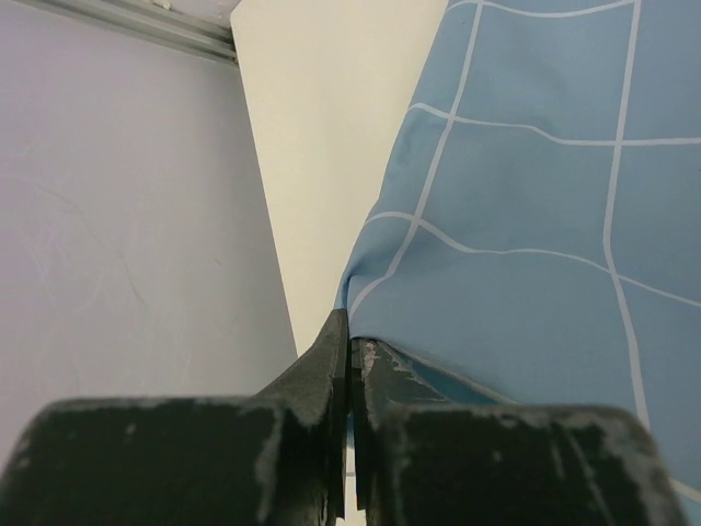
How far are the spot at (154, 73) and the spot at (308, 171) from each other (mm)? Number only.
229
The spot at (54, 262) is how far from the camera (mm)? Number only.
390
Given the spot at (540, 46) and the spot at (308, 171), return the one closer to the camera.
spot at (540, 46)
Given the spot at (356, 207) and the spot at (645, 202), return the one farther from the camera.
spot at (356, 207)
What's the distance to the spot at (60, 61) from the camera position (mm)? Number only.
428
